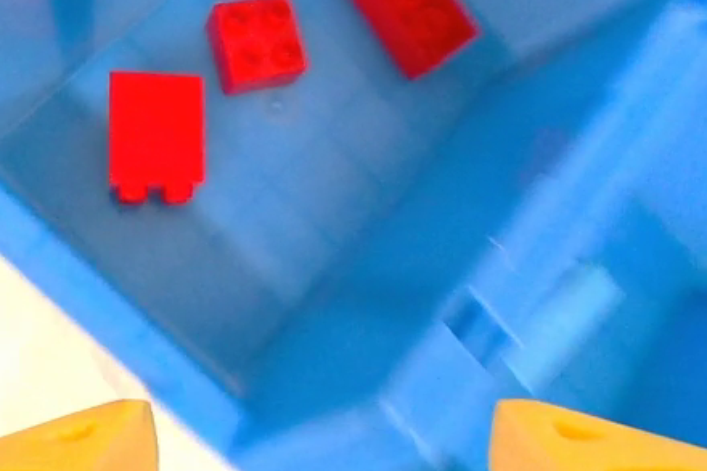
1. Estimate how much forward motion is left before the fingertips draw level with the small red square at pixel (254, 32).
Estimated 0.179 metres.
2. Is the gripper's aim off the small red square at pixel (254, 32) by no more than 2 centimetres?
no
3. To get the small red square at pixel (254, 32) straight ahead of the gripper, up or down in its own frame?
Shift up.
